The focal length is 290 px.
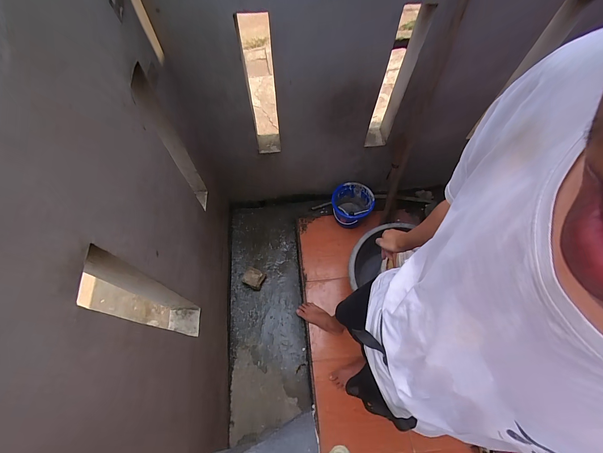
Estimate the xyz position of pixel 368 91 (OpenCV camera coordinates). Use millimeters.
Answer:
(288, -574, 1231)

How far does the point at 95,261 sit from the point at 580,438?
0.741 m

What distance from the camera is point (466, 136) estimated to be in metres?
1.402

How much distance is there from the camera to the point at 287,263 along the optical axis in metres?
1.704

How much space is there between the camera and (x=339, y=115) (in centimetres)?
130.8

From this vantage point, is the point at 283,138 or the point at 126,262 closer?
the point at 126,262

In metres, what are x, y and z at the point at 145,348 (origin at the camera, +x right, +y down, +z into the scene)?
(-0.376, 0.293, 0.690)

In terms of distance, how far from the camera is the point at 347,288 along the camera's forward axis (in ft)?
5.345

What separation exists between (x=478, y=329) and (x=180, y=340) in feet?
2.899

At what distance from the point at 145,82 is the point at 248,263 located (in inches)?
44.02

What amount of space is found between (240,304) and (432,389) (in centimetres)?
132.4

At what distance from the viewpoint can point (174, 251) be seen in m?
0.931

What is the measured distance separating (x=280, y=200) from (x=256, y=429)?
1.233 metres

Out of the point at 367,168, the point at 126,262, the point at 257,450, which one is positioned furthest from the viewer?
the point at 367,168

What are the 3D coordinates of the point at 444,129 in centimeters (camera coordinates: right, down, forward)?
(64.2, -43.5, 129.3)

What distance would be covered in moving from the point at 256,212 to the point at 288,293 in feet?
1.890

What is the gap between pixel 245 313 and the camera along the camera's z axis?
1584 millimetres

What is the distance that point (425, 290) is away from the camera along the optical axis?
1.345 ft

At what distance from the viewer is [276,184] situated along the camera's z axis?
1703 millimetres

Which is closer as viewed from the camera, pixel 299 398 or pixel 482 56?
pixel 482 56

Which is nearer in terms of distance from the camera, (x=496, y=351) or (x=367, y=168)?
(x=496, y=351)

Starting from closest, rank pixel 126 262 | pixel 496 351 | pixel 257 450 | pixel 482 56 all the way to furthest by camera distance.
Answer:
1. pixel 496 351
2. pixel 257 450
3. pixel 126 262
4. pixel 482 56

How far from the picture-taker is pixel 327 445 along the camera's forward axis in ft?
4.265
